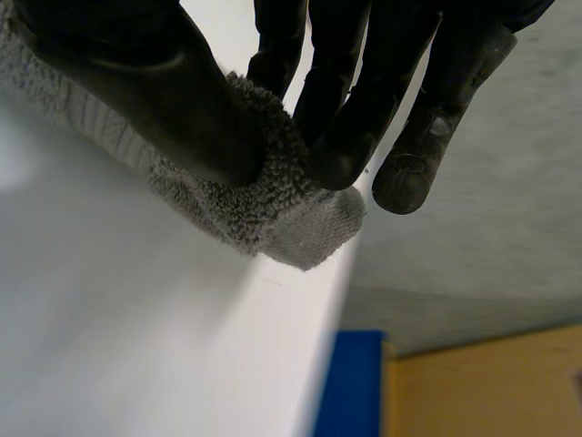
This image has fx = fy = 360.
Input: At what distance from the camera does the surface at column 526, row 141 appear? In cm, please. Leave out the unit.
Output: 77
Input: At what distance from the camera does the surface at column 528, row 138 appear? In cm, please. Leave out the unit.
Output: 77
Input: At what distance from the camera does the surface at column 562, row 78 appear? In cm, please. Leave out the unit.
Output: 67
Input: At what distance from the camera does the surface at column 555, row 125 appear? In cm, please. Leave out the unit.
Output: 73
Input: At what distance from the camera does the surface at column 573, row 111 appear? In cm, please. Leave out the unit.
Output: 71
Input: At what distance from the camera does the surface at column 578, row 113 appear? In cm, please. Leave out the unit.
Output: 71
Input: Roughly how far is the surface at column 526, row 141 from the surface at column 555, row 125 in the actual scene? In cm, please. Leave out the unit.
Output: 6
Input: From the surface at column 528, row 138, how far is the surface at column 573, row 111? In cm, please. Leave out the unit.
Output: 9
